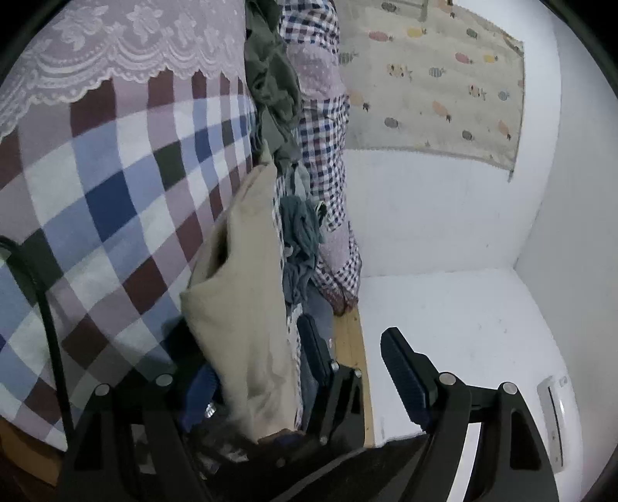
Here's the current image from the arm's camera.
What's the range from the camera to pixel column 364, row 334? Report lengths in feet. 5.2 ft
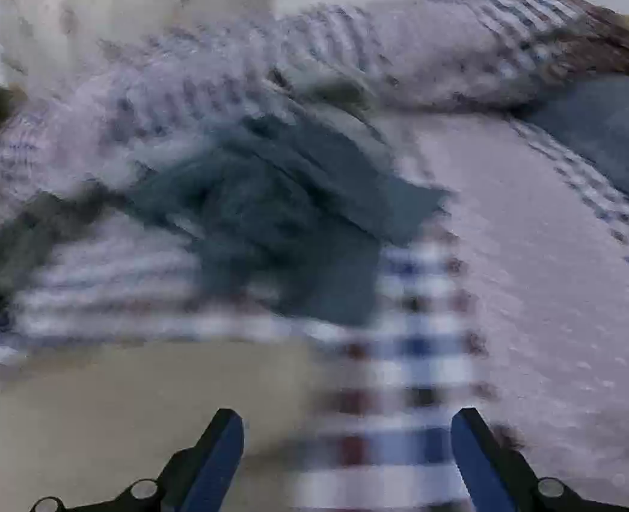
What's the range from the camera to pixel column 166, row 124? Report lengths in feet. 2.5 ft
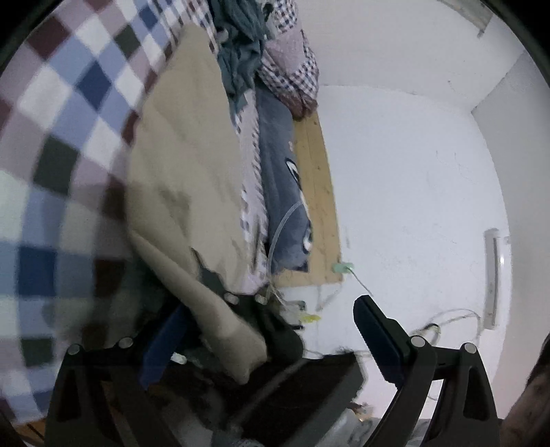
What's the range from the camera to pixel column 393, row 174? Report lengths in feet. 4.1 ft
